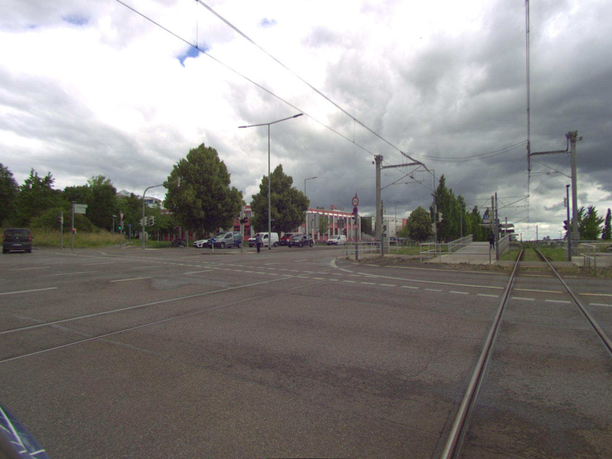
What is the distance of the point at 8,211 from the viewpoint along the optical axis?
57.3 metres

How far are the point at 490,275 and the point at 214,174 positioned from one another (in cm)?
3918

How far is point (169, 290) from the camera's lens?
13346 mm

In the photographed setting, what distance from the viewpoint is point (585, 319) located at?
7.58 metres

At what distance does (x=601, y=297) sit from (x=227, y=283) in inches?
477

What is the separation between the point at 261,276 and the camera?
18142mm

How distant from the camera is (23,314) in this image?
30.3ft

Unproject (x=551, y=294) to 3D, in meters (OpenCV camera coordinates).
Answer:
(7.08, 1.82, 10.94)

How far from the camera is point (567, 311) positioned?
8484mm

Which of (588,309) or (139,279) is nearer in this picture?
(588,309)

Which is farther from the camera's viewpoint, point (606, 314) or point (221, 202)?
point (221, 202)

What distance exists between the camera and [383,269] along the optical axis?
2215cm

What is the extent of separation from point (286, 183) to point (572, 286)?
52.2 m

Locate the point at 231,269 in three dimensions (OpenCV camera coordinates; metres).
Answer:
(-4.29, 2.26, 22.15)

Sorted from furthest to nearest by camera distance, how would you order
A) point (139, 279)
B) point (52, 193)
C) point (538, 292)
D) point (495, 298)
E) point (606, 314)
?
point (52, 193)
point (139, 279)
point (538, 292)
point (495, 298)
point (606, 314)

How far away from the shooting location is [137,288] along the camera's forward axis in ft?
46.1

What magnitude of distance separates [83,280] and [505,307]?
16.4 meters

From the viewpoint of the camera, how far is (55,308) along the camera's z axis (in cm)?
995

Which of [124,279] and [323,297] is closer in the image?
[323,297]

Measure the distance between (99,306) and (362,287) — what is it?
8.13 m

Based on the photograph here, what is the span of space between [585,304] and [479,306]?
2.52m

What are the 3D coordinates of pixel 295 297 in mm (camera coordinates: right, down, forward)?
(-321, 1932, 11204)

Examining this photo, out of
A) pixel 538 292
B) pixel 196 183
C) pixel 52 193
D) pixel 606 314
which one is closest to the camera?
pixel 606 314
